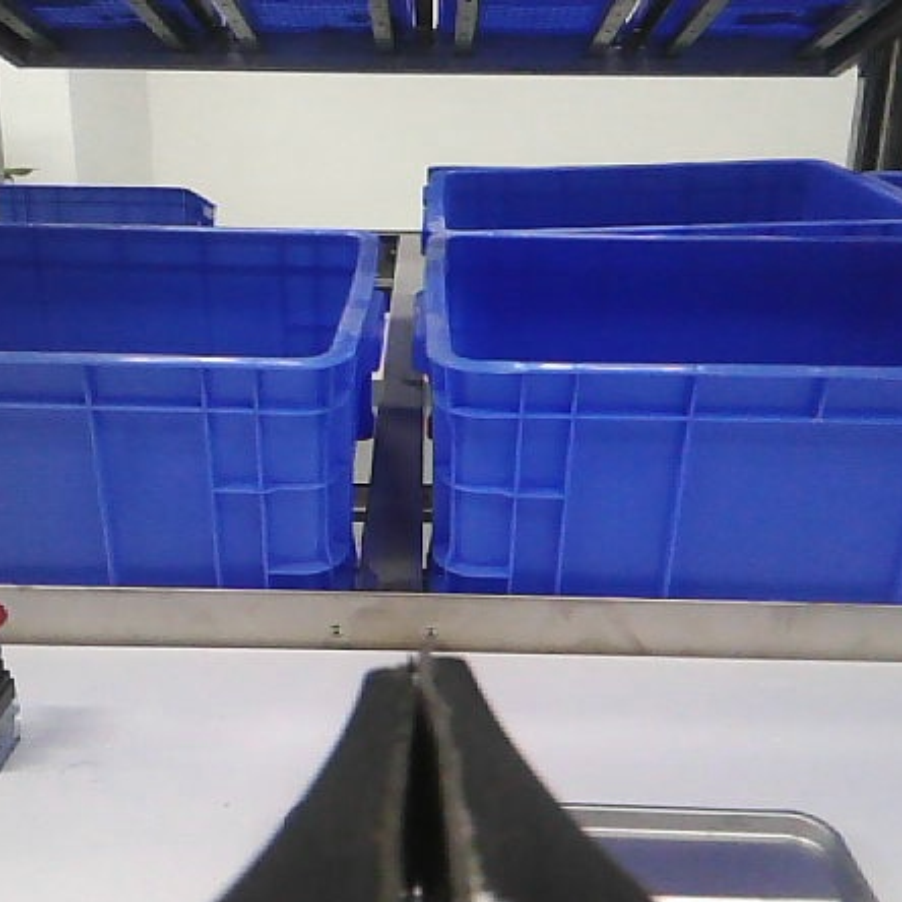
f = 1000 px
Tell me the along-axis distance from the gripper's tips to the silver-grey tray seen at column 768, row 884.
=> 22.0 cm.
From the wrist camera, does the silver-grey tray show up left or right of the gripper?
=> Right.
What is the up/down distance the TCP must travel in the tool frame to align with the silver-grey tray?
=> Down by 22.6 cm.
